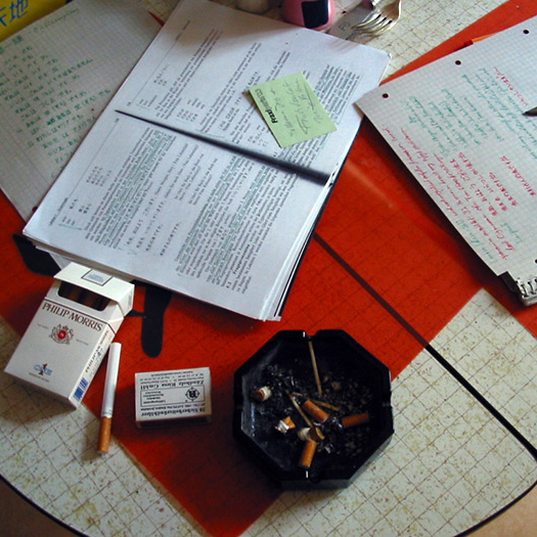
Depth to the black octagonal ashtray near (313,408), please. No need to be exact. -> Estimated at 62 centimetres.
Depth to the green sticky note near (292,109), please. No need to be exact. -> Estimated at 75 centimetres.
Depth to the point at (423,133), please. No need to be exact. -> Estimated at 75 centimetres.
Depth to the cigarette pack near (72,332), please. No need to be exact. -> Estimated at 64 centimetres.
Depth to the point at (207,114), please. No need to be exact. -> Estimated at 75 centimetres.
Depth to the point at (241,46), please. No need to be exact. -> Estimated at 79 centimetres.
